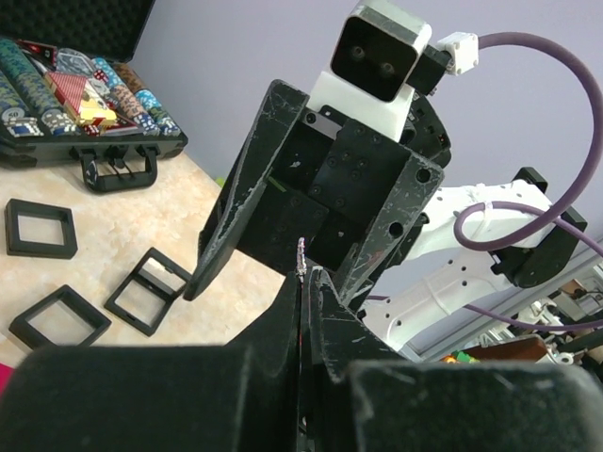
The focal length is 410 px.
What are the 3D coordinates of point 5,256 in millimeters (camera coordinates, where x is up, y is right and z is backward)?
(-34, -333, -458)

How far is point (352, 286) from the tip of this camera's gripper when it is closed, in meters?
0.048

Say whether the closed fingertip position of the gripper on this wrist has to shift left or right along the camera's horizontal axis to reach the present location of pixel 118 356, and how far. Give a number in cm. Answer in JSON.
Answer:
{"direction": "left", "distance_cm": 1.8}

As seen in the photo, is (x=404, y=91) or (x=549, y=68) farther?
(x=549, y=68)

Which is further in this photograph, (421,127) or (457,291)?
(457,291)

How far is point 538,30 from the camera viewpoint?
0.652 meters

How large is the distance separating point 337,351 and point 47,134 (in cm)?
60.2

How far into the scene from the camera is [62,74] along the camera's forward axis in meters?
0.619

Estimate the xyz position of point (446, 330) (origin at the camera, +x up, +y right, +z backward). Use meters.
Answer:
(-0.240, 0.331, -0.922)

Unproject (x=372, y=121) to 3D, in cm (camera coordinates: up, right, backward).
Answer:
(6.0, 4.1, -23.4)

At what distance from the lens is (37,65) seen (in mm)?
612

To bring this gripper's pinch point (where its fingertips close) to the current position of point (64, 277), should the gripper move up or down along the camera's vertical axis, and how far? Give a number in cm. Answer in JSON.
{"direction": "down", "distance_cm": 4.2}

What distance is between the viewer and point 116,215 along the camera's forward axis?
610mm

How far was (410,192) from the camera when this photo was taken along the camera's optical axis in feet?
0.689

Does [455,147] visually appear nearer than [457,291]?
No

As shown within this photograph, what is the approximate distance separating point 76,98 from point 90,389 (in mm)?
684

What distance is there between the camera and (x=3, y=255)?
45.8cm

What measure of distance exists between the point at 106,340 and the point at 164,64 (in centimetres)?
59.1

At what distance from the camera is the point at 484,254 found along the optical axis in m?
0.501

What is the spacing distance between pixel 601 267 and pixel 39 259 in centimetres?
106.7

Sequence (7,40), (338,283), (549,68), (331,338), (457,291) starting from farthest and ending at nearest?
(549,68) > (7,40) > (457,291) > (338,283) > (331,338)

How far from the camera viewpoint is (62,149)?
563 mm

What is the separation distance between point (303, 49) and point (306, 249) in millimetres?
617

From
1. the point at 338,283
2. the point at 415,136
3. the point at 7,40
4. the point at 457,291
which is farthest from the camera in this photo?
the point at 7,40

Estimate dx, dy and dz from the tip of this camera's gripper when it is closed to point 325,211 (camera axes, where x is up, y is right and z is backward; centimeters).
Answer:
(2.8, 1.1, -8.5)

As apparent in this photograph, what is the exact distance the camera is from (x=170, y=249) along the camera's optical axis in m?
0.639

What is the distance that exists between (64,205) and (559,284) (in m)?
0.886
